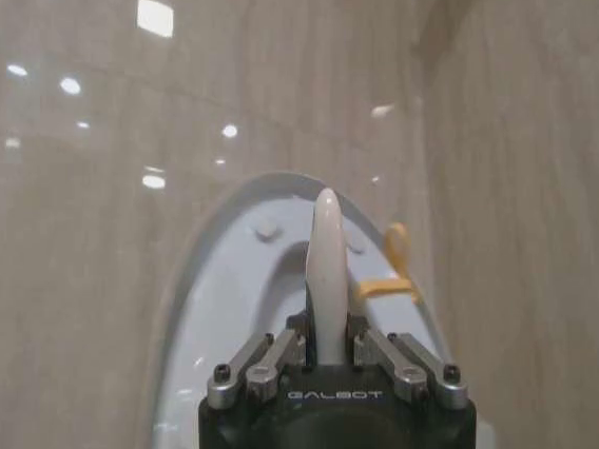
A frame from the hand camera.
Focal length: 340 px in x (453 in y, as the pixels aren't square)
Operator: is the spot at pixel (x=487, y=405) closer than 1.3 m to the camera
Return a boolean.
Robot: true
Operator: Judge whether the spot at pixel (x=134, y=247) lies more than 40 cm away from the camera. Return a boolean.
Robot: true
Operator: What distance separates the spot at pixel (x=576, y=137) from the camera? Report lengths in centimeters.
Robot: 65.0 cm
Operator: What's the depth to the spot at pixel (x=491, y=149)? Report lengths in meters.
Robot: 0.847 m
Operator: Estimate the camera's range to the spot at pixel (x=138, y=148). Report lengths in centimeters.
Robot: 74.3 cm
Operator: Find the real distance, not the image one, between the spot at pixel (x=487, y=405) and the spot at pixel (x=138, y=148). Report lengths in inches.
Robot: 35.7 in
